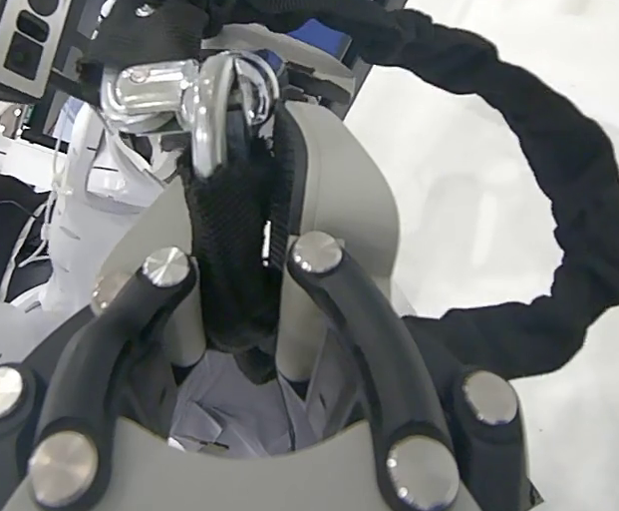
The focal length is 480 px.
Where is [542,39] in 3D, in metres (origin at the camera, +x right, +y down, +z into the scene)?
(0.206, -0.187, 0.406)

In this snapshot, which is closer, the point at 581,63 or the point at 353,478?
the point at 353,478

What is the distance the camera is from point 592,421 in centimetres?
36.1

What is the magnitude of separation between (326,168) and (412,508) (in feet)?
0.192

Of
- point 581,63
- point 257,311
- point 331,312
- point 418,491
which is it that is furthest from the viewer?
point 581,63

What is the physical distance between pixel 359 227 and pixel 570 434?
0.346m

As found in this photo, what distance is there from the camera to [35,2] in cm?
18.0

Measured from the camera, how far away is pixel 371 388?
7.4cm

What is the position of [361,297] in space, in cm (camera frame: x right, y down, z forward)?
(0.8, 0.7, 8.4)

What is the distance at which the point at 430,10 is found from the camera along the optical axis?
2.079 feet

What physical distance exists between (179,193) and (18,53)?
5.72 inches

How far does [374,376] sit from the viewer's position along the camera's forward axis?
75mm

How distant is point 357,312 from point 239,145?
0.147 ft

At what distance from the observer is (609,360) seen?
0.357 meters

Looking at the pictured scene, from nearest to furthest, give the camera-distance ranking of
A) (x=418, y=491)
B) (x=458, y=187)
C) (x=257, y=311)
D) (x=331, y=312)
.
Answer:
1. (x=418, y=491)
2. (x=331, y=312)
3. (x=257, y=311)
4. (x=458, y=187)

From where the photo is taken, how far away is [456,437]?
0.078m

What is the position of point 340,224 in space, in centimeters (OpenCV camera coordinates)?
(0.5, -0.6, 9.8)

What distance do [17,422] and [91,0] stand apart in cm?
87.5

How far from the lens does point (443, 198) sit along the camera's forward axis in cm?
53.1

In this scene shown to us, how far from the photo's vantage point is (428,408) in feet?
0.237

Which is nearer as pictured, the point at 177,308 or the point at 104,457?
the point at 104,457

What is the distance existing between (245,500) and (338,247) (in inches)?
1.66
